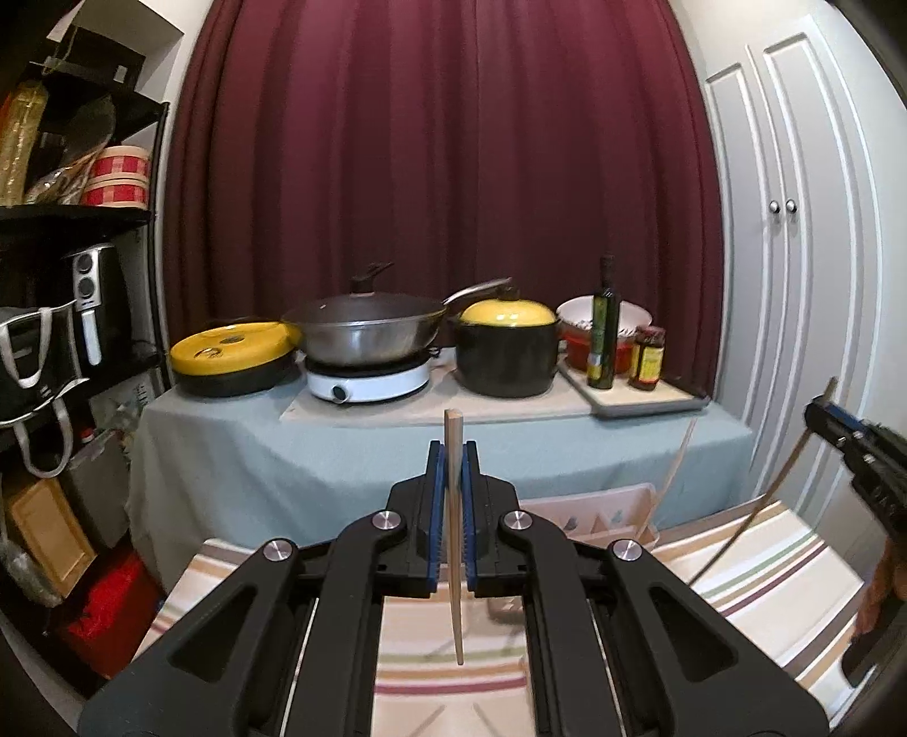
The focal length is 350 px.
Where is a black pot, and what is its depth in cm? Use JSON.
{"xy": [505, 361], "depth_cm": 64.2}
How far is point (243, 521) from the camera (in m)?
0.515
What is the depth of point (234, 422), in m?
0.510
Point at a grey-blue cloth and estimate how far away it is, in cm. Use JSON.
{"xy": [228, 471], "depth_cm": 50.6}
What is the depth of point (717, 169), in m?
0.719
